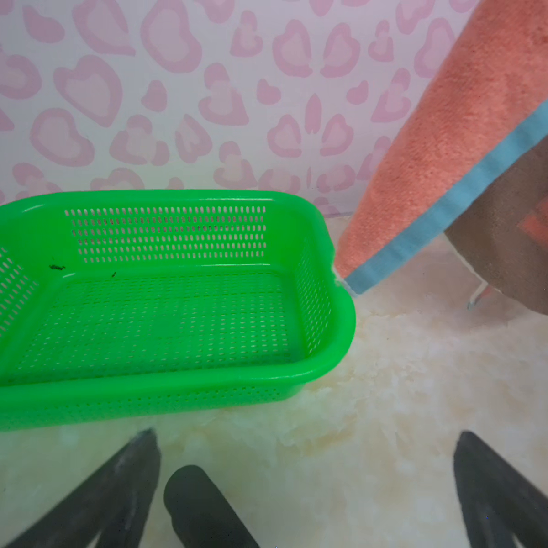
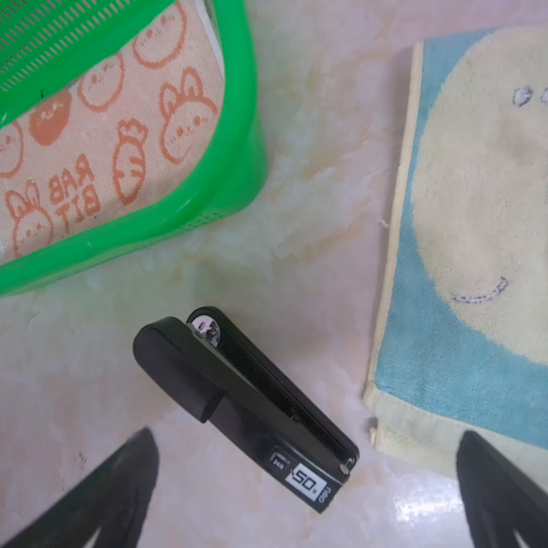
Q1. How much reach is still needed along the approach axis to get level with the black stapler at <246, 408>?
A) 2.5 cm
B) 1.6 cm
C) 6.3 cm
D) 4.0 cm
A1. C

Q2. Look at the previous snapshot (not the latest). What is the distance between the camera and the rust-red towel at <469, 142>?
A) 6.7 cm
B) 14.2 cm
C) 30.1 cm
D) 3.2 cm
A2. B

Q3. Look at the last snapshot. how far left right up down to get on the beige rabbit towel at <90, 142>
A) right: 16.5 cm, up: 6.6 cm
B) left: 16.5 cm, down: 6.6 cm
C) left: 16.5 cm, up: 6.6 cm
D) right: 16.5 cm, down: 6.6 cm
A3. C

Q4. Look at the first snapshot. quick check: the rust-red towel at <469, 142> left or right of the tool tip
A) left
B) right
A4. B

